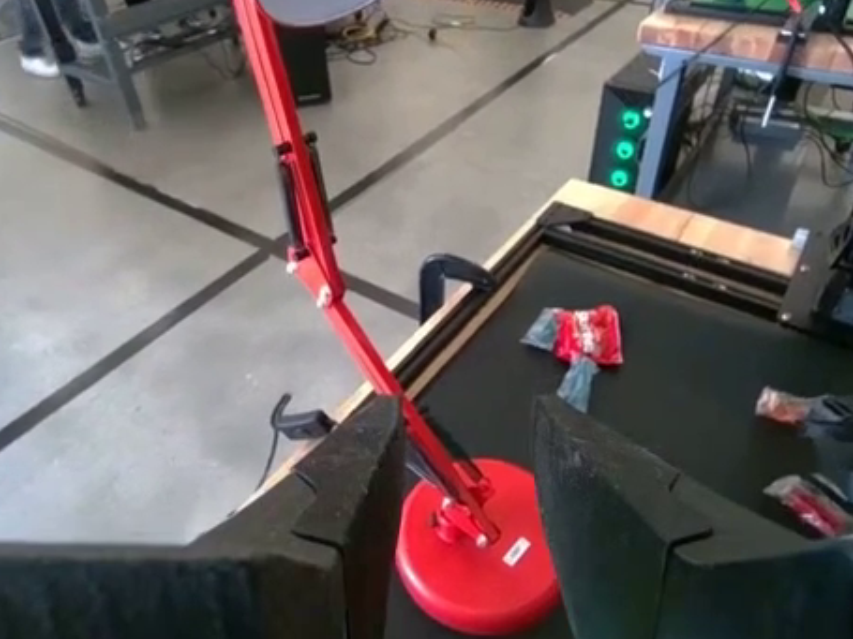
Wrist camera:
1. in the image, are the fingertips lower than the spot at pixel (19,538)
no
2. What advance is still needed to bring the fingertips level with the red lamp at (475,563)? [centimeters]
28.9
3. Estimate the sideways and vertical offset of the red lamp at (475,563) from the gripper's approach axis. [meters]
right by 0.034, then down by 0.288
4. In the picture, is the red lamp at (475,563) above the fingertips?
no
